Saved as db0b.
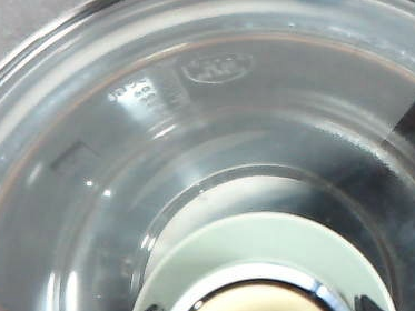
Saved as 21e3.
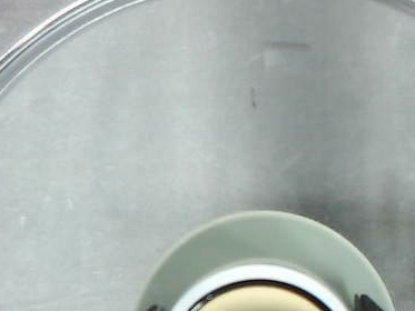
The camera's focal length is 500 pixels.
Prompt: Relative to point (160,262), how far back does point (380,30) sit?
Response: 25.6 cm.

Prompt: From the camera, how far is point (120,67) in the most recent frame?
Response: 41.1 cm.

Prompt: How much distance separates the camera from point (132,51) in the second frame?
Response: 41.2 cm.

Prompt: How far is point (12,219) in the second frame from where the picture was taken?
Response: 39.8 cm.

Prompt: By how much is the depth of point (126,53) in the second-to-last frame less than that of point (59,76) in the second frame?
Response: 23.4 cm.

